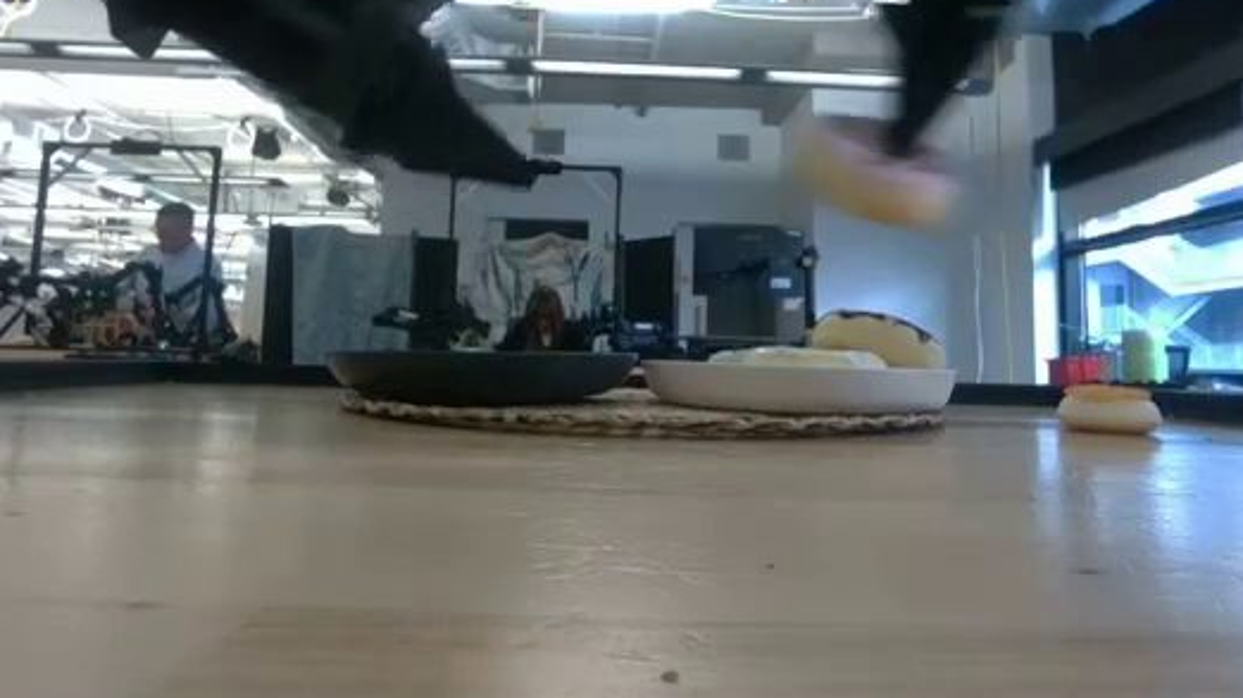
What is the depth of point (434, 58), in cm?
35.9
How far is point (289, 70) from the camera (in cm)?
38.0
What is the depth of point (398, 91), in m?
0.359
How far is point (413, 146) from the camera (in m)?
0.374
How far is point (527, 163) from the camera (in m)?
0.397
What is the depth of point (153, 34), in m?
0.397
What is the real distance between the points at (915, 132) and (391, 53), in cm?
25.8
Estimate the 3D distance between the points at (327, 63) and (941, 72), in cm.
28.6
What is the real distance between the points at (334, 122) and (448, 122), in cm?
7.3
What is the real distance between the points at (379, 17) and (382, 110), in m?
0.053
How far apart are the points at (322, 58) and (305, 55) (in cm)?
7.0
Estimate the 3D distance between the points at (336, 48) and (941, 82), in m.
0.282
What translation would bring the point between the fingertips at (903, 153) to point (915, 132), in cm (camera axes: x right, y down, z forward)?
0.2, -0.9, -1.2
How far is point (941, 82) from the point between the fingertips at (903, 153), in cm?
4.1
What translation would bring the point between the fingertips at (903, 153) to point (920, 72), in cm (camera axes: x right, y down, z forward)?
0.0, -3.7, -2.2
